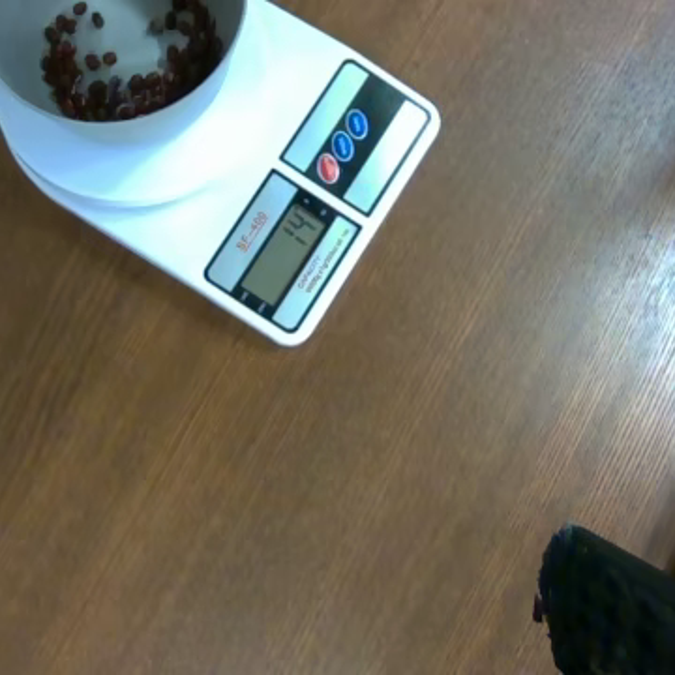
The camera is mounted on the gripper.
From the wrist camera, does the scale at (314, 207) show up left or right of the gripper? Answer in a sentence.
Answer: The scale at (314, 207) is positioned to the gripper's right.
